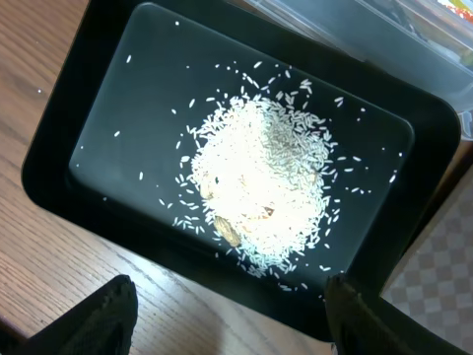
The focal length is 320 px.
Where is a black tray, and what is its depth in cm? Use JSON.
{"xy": [82, 182], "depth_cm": 27.0}
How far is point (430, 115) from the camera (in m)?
0.228
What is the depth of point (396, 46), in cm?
21.4
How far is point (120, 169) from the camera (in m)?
0.266
